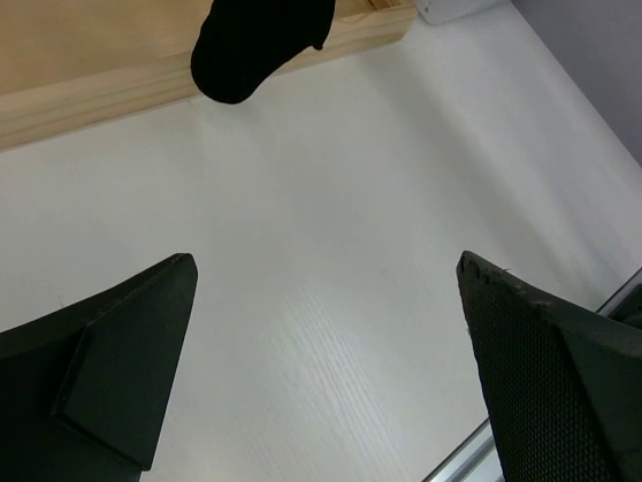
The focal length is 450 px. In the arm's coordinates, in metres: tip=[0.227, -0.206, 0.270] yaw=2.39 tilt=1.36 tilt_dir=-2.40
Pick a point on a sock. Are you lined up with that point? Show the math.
Sock: pixel (273, 7)
Where the gripper would land, going straight down: (221, 367)
Error right in the picture: about -0.012 m (as if seen from straight overhead; perspective puts the point's pixel right of the landing spot)
Error up in the picture: about 0.203 m
Picture right, in the arm's axes = (cos(yaw), sin(yaw)) = (cos(2.39), sin(2.39)) = (-0.731, 0.683)
Picture up, in the arm's axes = (-sin(yaw), cos(yaw)) = (-0.683, -0.731)
Move = error right * picture right + error up * picture up = -0.012 * (-0.731, 0.683) + 0.203 * (-0.683, -0.731) = (-0.130, -0.157) m
New position = tip + move = (0.227, -0.206) + (-0.130, -0.157) = (0.097, -0.363) m
Length of the move = sqrt((-0.130)^2 + (-0.157)^2) = 0.204 m
Lined up (within 0.02 m)? 0.204 >= 0.02, so no
